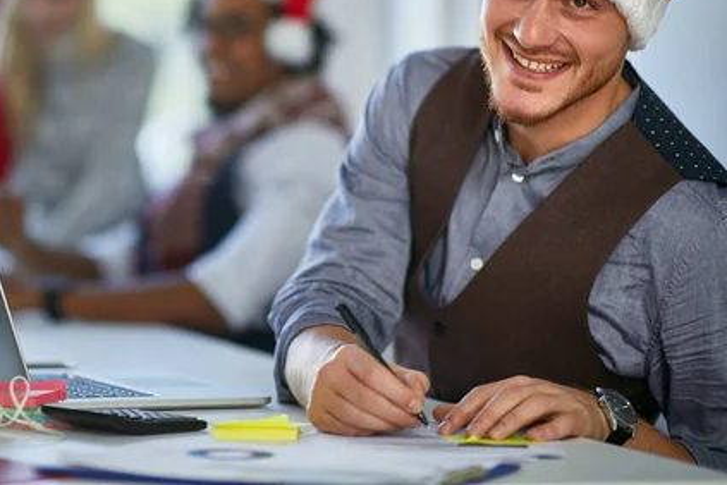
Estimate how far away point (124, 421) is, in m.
2.051
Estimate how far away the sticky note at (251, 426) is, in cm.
205.2
